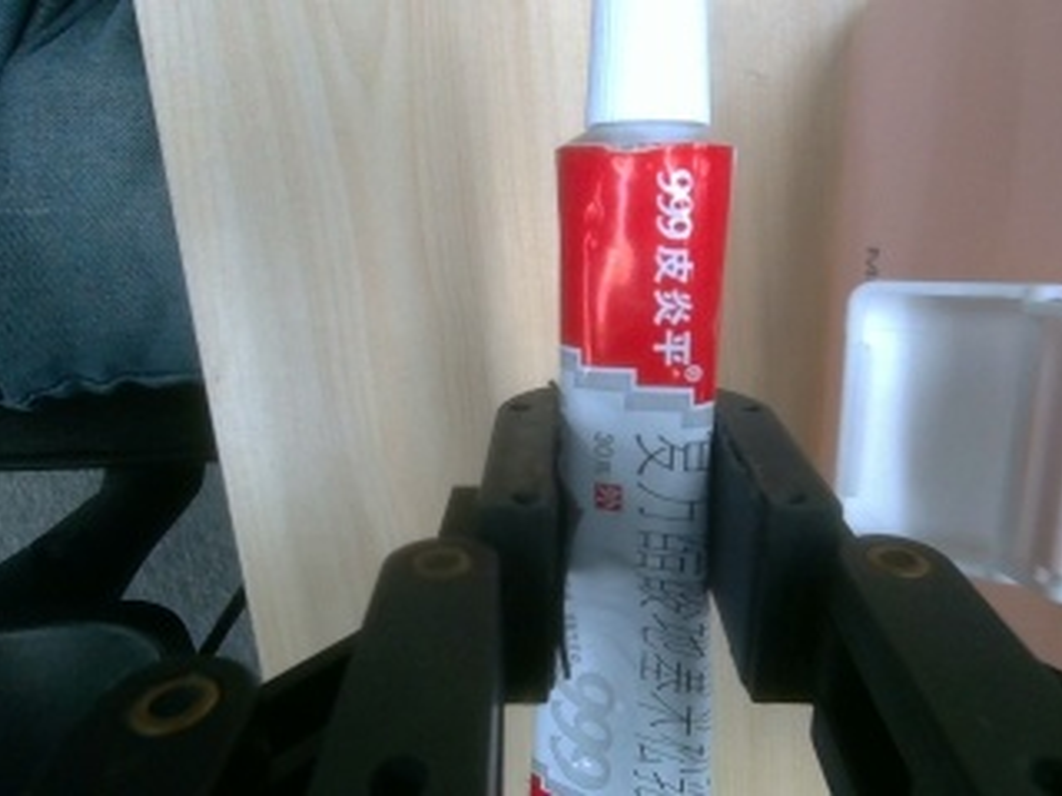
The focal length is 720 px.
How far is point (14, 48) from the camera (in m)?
0.254
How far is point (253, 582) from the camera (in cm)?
23.5
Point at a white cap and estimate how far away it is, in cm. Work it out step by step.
Position in the image: (648, 58)
Opposite edges: (592, 63), (708, 63)
Apparent size = 708 - 592 = 116 px
True size: about 1.1 cm
Depth = focal length * true size / apparent size = 720 * 1.1 / 116 = 6.8 cm
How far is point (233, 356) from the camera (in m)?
0.219
